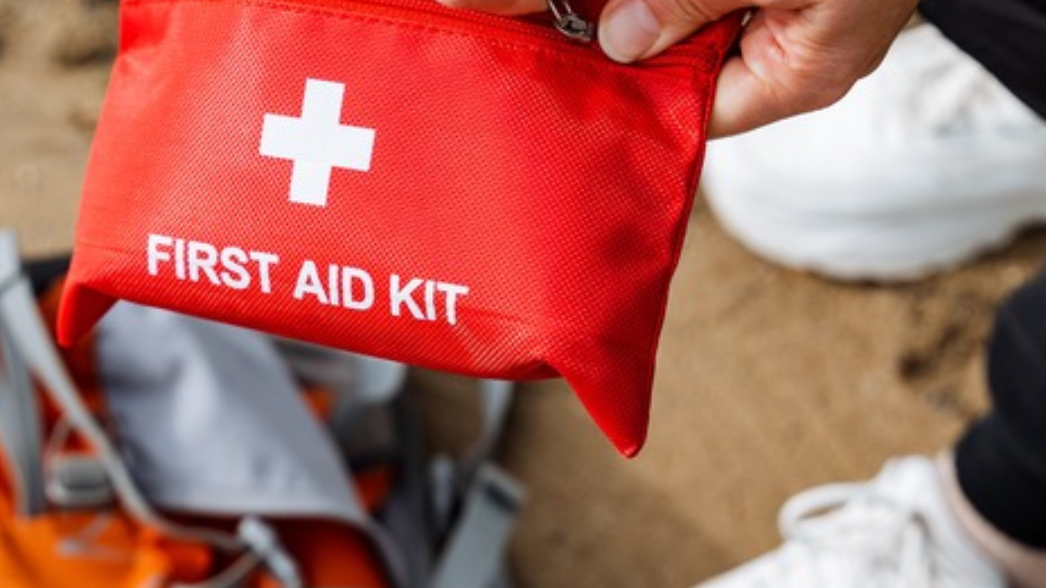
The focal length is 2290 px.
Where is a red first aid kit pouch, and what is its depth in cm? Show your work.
Pixel: (391, 158)
Opposite edges: (113, 84), (681, 233)
Apparent size = sqrt((681 - 113)^2 + (233 - 84)^2) = 587 px
Real size: about 17.0 cm
Depth = focal length * real size / apparent size = 2290 * 17.0 / 587 = 66.3 cm
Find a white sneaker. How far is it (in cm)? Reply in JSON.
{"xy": [891, 170], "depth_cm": 104.4}
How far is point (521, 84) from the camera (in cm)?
65.8
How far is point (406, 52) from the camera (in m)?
0.667
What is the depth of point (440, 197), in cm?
65.3
